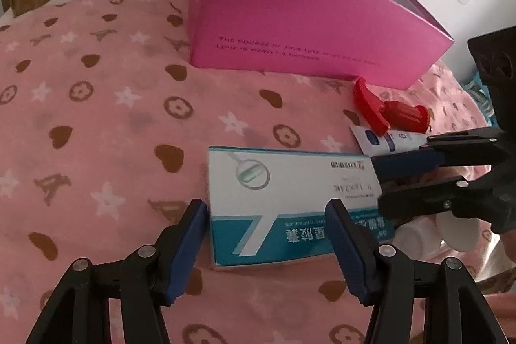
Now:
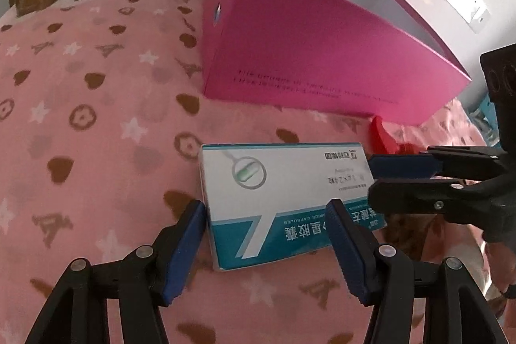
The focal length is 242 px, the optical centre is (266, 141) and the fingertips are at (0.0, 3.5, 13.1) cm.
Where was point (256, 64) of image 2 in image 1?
[236, 31]
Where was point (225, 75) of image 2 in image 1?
[208, 43]
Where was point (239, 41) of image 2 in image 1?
[217, 10]
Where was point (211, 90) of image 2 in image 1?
[196, 58]
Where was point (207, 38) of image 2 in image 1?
[192, 17]
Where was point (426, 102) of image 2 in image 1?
[411, 64]
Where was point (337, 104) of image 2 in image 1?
[320, 67]
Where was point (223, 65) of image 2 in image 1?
[205, 34]
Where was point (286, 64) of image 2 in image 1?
[267, 30]
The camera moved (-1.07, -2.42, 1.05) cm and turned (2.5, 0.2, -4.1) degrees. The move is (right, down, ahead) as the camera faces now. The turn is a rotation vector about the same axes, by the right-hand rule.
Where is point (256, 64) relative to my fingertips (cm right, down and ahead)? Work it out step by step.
Match in image 1: (236, 31)
Lens distortion: too large to triangulate
Estimated depth ≈ 16.0 cm
Right of the camera ≈ -0.7 cm
Down from the camera ≈ -5.3 cm
From the fingertips = (right, down, depth) - fingertips = (-0.7, -5.3, 16.0) - (0.0, 3.5, 13.1) = (-0.7, -8.8, 2.9) cm
Would closing now pinch that exact spot? no
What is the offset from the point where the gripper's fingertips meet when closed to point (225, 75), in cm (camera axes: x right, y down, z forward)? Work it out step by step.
Match in image 1: (208, 43)
Lens distortion: too large to triangulate
Estimated depth ≈ 16.5 cm
Right of the camera ≈ -2.9 cm
Down from the camera ≈ -4.7 cm
From the fingertips = (right, down, depth) - fingertips = (-2.9, -4.7, 16.5) - (0.0, 3.5, 13.1) = (-2.9, -8.2, 3.4) cm
Would closing now pinch that exact spot? no
